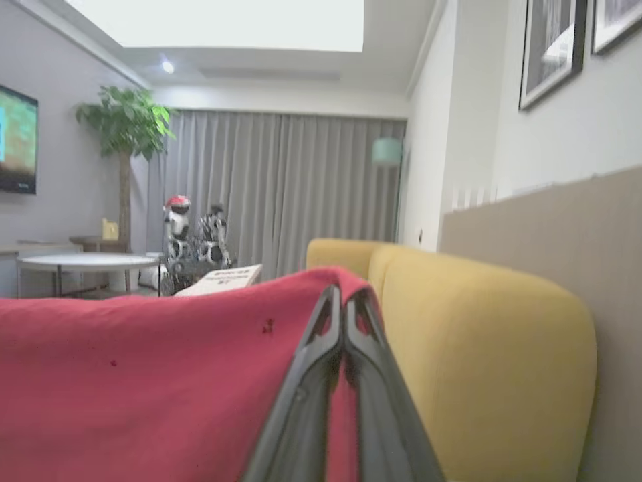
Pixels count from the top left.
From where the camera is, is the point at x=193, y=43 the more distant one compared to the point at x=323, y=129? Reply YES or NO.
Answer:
NO
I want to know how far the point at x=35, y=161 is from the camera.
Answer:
2.62 m
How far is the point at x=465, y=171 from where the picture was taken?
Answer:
1.88 m
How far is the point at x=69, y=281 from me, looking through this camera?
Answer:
2.74 m
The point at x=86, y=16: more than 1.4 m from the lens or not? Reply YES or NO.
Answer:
YES
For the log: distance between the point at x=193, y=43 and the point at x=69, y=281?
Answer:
2.41 m
